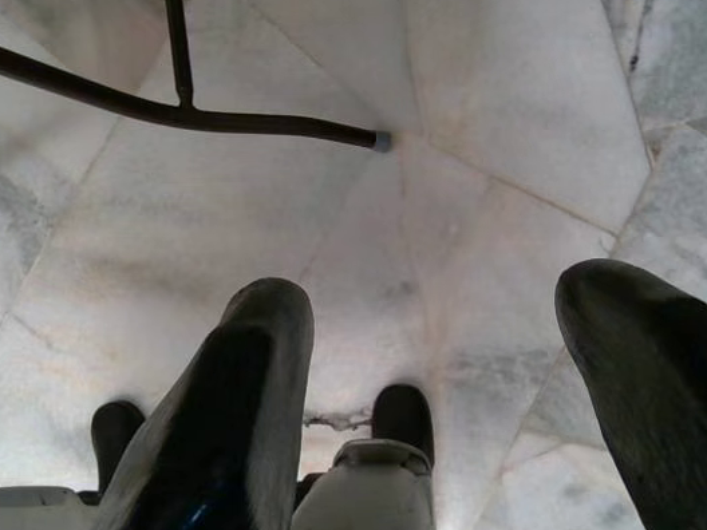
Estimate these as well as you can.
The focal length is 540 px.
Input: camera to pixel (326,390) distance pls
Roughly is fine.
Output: 25 in
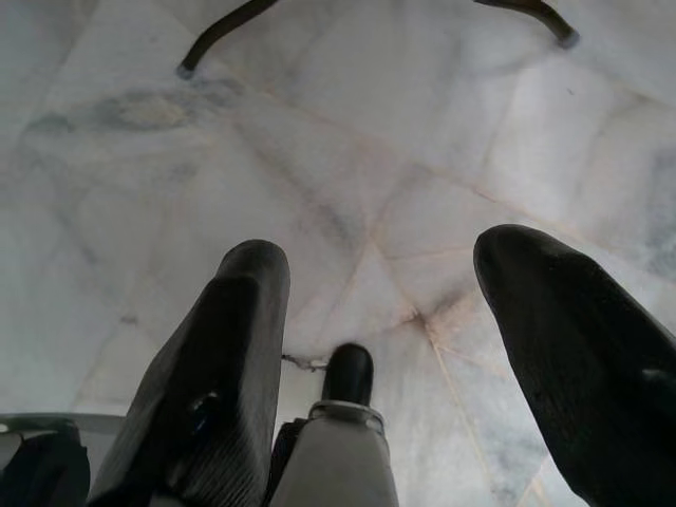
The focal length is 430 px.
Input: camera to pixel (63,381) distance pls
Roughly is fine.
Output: 27 in
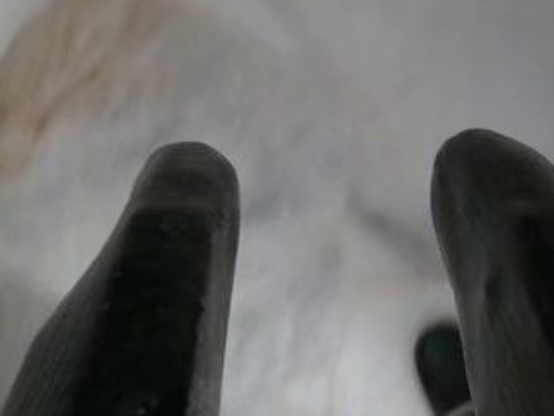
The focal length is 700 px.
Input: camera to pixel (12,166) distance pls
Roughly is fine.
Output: 27 in
